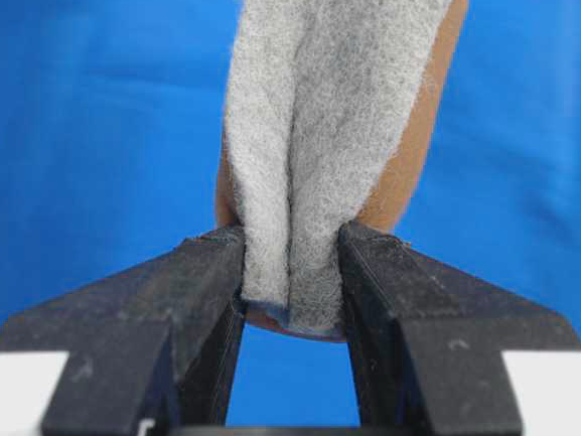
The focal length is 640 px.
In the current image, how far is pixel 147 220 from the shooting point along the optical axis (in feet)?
1.036

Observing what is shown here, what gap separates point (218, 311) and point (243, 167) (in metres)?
0.037

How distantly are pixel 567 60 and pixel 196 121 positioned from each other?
0.661 ft

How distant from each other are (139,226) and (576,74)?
0.243 m

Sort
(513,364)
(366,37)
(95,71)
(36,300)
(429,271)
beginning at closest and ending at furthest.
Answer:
(513,364), (429,271), (366,37), (36,300), (95,71)

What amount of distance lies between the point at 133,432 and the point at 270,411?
229mm

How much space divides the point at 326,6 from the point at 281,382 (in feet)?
0.648

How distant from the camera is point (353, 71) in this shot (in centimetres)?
13.4

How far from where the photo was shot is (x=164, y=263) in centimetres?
11.3

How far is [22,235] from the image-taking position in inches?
12.26

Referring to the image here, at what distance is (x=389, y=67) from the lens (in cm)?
13.0

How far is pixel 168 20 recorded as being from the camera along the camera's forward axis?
0.355 metres

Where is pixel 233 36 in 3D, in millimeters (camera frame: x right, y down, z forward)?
(-32, -100, 352)

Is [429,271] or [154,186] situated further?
[154,186]

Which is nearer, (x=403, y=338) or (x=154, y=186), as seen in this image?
(x=403, y=338)

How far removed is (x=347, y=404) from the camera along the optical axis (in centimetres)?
28.8

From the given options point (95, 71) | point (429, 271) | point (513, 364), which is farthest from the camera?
point (95, 71)

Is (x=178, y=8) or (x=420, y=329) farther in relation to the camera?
(x=178, y=8)

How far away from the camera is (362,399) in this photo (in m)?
0.124

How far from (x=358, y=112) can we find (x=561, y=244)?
0.213m

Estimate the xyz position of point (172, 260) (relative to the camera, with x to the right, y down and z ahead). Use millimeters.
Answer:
(-21, 8, 115)

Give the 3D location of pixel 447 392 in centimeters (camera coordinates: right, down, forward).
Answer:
(1.7, 1.9, 7.1)

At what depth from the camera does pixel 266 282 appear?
141mm
